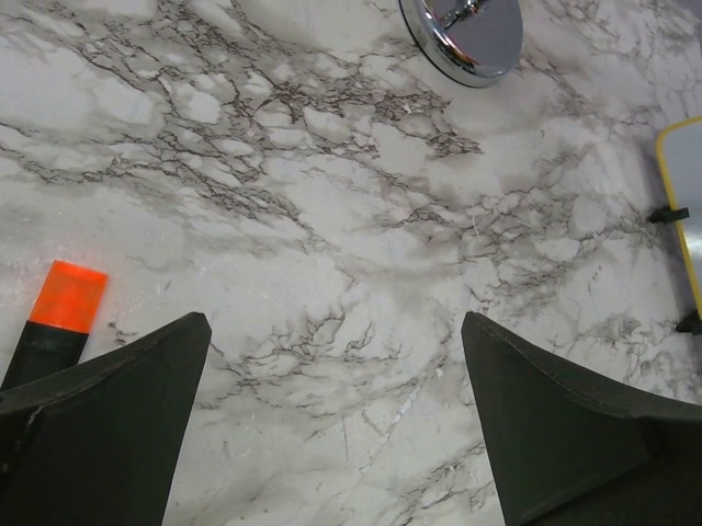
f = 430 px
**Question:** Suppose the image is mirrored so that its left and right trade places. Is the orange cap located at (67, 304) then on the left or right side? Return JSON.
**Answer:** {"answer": "right"}

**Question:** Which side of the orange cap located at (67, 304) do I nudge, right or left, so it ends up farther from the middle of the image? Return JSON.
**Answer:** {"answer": "right"}

